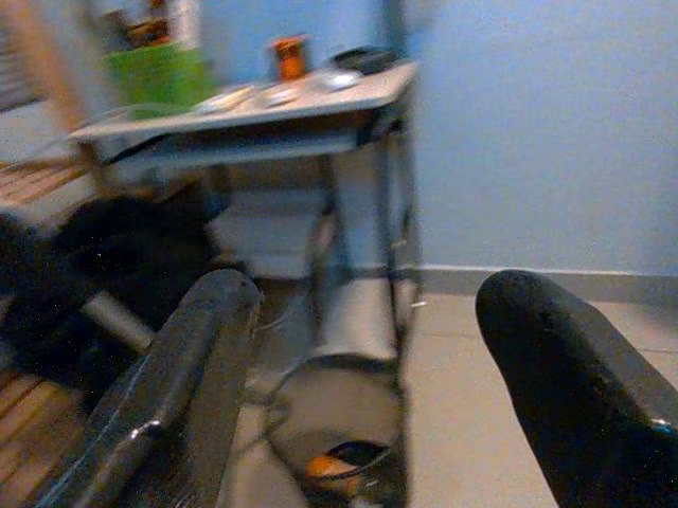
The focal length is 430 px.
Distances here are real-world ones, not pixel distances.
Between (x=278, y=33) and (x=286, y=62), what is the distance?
0.148 meters

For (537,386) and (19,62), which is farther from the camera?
(19,62)

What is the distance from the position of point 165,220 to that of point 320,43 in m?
0.557

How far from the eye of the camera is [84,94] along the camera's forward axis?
2.948 feet

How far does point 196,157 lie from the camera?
2.726ft

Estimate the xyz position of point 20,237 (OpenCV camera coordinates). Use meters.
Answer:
(-0.317, -0.013, 0.427)

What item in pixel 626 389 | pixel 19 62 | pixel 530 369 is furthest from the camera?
pixel 19 62

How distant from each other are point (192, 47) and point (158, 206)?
1.063 feet

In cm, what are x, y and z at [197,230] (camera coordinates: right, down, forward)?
(-28.1, -4.1, 85.6)

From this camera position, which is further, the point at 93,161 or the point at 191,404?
the point at 93,161

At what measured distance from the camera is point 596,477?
0.065 metres

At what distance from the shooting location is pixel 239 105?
0.813 meters

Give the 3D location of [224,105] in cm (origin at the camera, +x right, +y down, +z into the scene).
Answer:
(-21.3, -27.2, 79.8)

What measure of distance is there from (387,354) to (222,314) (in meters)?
1.000

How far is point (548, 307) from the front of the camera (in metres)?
0.079

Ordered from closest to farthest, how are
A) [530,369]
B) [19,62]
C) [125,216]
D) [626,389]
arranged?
[626,389] → [530,369] → [125,216] → [19,62]

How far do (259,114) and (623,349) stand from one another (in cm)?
72.7

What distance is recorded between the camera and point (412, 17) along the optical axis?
924mm

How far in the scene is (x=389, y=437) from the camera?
35.19 inches

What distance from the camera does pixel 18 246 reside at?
0.425 meters

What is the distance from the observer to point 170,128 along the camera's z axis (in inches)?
31.37

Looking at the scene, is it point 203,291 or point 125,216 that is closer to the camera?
point 203,291

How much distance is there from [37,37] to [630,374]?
108.5 cm
